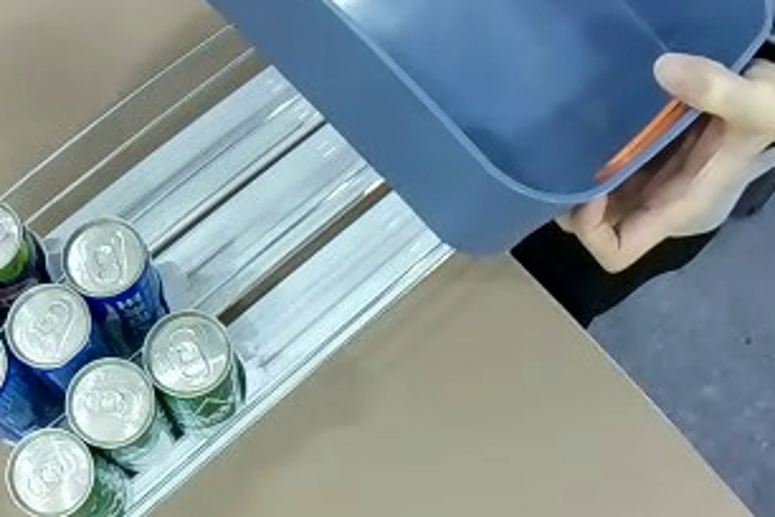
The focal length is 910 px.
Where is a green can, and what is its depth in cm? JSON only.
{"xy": [191, 358], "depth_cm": 51.6}
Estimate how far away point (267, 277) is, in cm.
67.4
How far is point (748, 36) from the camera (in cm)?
38.1
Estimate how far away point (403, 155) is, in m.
0.386
